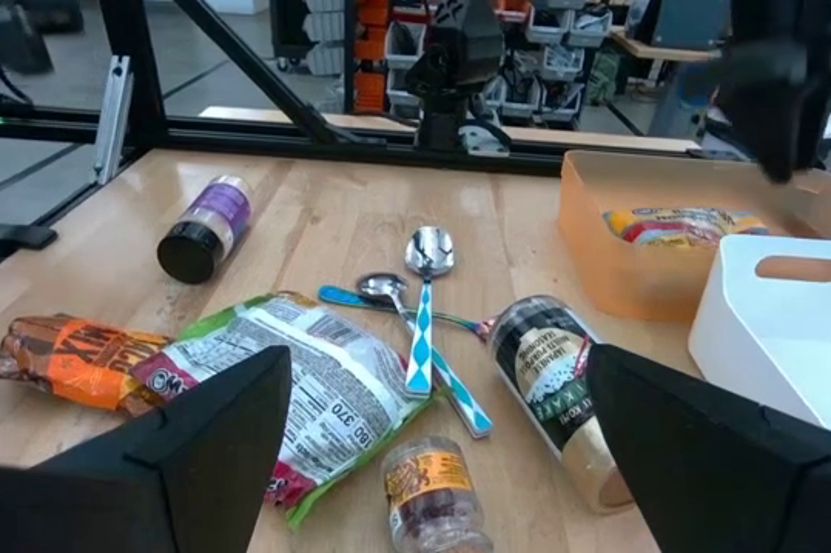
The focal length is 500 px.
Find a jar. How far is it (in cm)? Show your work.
Position in the image: (437, 513)
Edge pixels: (390, 515), (473, 490)
Size in pixels = √((473 − 390)² + (515 − 490)²) = 87 px
Actual size ≈ 3.7 cm
Depth = focal length × actual size ÷ size in pixels = 500 × 3.7 ÷ 87 = 21.3 cm
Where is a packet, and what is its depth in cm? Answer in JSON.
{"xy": [67, 353], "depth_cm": 28.7}
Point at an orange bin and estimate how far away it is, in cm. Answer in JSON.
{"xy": [642, 281], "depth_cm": 35.8}
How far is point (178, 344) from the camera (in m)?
0.29
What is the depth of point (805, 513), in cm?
5.7
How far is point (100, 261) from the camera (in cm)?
41.2
